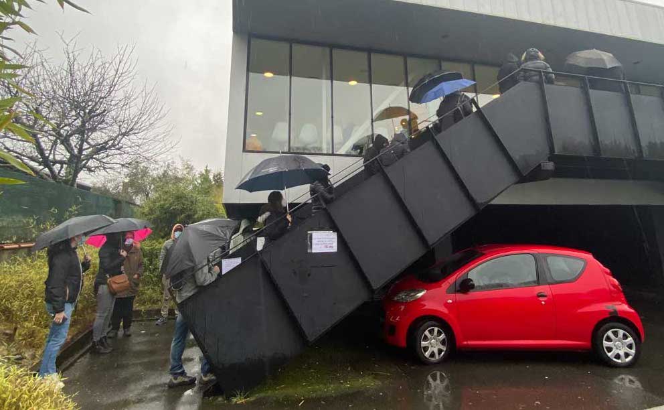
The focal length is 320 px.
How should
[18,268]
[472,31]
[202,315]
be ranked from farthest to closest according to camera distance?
1. [472,31]
2. [18,268]
3. [202,315]

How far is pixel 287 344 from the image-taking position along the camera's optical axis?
13.4 feet

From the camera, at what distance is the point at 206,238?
4.08m

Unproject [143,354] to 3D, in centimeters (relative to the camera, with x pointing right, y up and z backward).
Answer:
(-314, -248, -534)

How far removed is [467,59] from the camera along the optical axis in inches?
381

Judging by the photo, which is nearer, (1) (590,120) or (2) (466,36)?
(1) (590,120)

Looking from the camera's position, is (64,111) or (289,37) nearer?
(289,37)

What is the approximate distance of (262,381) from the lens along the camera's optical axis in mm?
3928

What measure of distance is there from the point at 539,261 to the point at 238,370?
174 inches

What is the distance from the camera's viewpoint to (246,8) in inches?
289

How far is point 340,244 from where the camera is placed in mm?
4465

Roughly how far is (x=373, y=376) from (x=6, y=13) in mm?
4956

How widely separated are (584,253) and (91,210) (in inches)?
471

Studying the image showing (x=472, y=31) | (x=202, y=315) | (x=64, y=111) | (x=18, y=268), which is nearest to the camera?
(x=202, y=315)

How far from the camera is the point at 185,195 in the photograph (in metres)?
11.2

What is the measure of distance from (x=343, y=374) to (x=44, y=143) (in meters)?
12.4

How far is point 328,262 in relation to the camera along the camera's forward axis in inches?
172

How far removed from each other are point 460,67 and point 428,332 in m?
8.25

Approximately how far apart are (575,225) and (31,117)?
18.2 metres

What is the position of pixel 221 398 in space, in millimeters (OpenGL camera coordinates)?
(-1313, -2311, -3814)

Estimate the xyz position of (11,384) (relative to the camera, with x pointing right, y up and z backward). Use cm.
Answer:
(-227, -127, -226)

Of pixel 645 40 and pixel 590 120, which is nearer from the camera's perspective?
pixel 590 120

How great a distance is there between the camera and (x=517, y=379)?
420 cm
